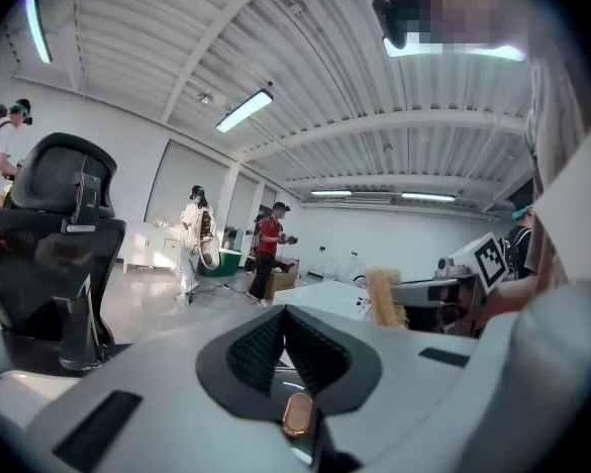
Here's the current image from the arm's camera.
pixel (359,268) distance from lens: 4.3 meters
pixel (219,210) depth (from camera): 3.3 meters
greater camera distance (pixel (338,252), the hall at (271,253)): pixel (338,252)
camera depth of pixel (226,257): 2.8 meters
